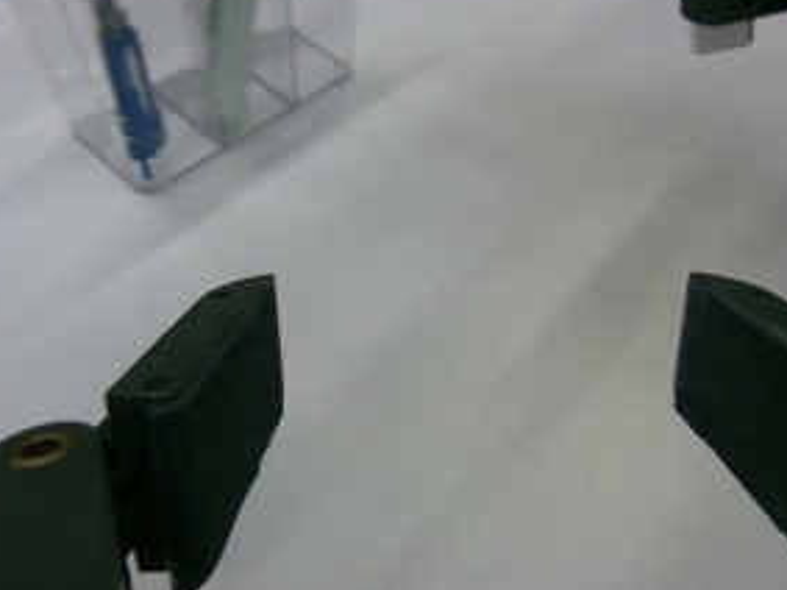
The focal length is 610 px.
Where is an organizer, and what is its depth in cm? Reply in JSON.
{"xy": [190, 37], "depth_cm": 21.9}
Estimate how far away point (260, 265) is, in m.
0.239
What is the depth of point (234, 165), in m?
0.268
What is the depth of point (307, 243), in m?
0.247
